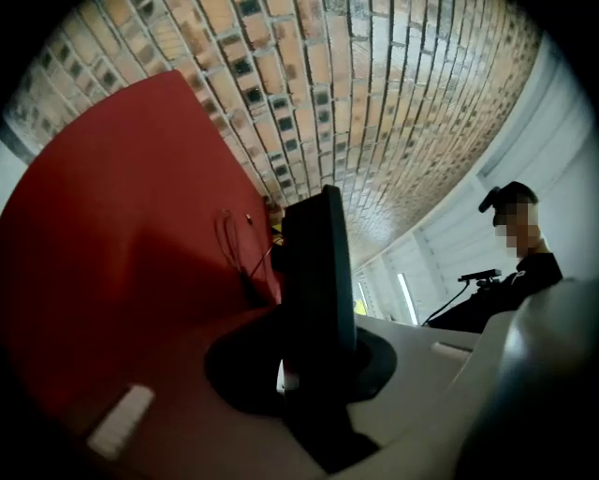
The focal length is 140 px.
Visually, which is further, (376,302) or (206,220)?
(376,302)

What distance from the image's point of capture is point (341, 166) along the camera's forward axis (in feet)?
1.89

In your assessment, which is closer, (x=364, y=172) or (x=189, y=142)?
(x=189, y=142)

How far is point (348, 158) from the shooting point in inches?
21.35

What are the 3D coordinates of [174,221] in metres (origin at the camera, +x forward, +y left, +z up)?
(0.152, 0.166, 0.020)

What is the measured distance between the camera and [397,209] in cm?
114.4

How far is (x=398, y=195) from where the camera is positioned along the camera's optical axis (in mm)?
913

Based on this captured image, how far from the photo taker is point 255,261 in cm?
39.0

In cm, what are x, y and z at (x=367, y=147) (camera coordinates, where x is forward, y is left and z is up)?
(50.0, -28.4, 37.2)

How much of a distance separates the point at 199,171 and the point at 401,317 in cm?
512.7

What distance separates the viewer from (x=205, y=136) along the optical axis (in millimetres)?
257

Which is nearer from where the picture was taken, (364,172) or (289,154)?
(289,154)

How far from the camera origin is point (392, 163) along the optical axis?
60.4cm

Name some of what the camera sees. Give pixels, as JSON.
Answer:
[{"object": "keyboard", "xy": [451, 351]}]

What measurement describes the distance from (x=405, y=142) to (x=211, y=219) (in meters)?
0.80

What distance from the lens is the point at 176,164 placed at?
6.54 inches

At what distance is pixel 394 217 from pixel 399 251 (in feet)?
8.04

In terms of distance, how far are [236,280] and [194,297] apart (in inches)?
4.39
